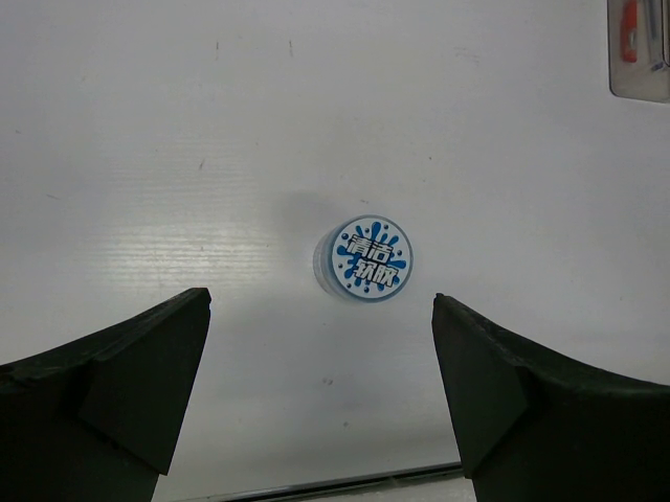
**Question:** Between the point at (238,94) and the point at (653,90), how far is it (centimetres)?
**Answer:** 43.9 cm.

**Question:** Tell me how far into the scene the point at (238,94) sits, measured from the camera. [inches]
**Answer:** 13.9 in.

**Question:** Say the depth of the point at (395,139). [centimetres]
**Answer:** 37.9 cm.

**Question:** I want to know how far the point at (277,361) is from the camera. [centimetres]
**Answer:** 34.4 cm.

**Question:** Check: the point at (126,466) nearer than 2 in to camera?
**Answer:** No.

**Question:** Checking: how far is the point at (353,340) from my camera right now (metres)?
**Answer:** 0.358 m.

